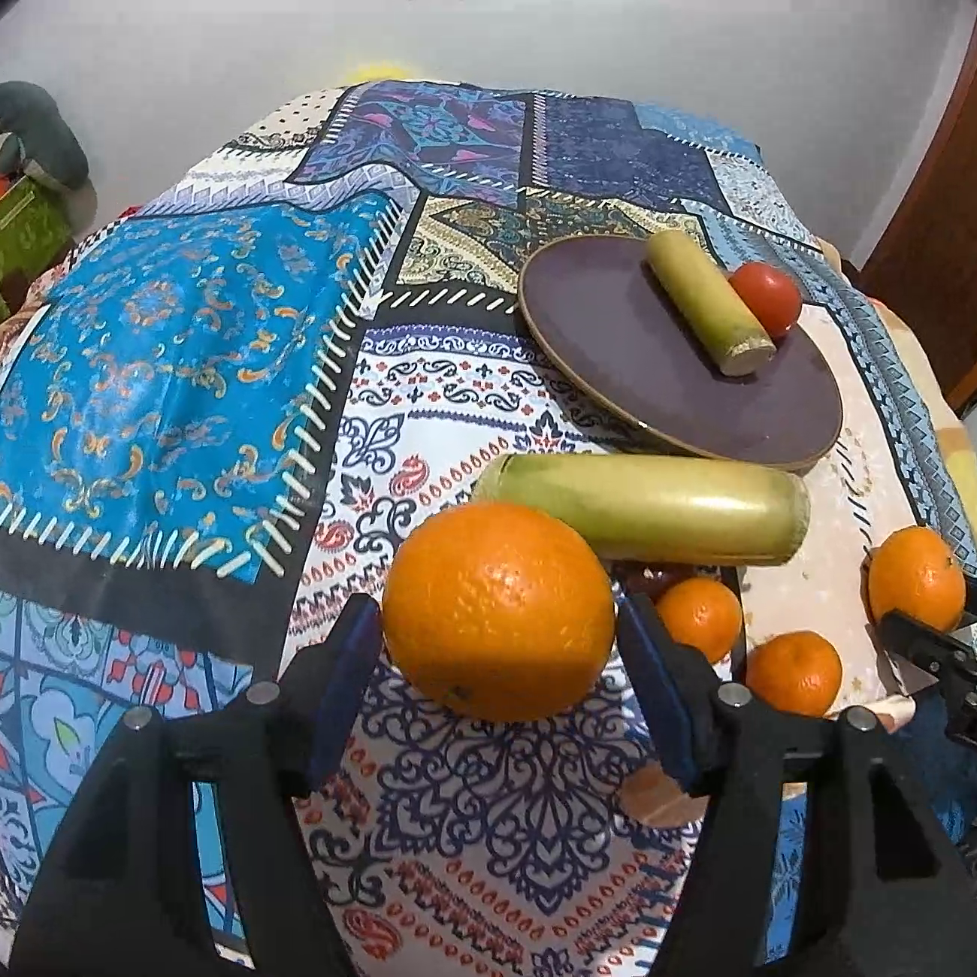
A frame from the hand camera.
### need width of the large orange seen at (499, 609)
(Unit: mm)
53 millimeters

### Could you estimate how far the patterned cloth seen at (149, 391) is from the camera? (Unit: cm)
16.1 centimeters

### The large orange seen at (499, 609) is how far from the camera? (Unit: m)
0.088 meters

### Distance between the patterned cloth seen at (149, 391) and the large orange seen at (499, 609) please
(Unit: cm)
18.7 centimeters

